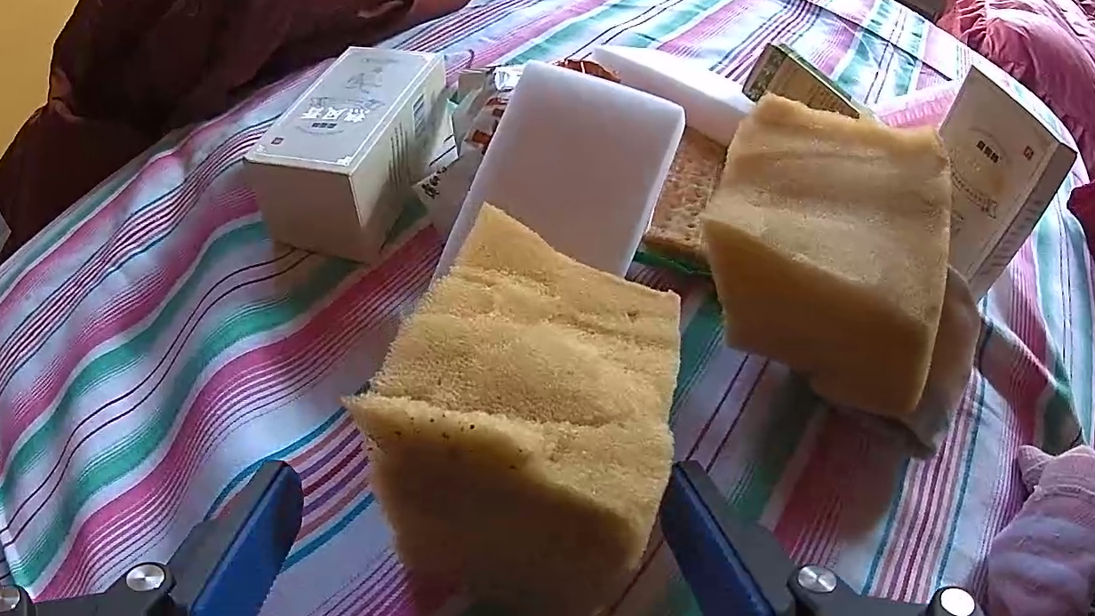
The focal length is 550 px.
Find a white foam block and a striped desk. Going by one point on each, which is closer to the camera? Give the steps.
White foam block: pixel (571, 156), depth ≈ 17.5 cm
Striped desk: pixel (136, 334), depth ≈ 21.0 cm
Compare the depths: 17.5 < 21.0
Closer to the camera: white foam block
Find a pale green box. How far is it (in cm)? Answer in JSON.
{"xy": [354, 148], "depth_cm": 19.5}
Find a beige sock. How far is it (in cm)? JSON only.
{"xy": [945, 370], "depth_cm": 13.2}
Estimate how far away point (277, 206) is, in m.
0.21
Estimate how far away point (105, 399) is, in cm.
18.4
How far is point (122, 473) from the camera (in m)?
0.17
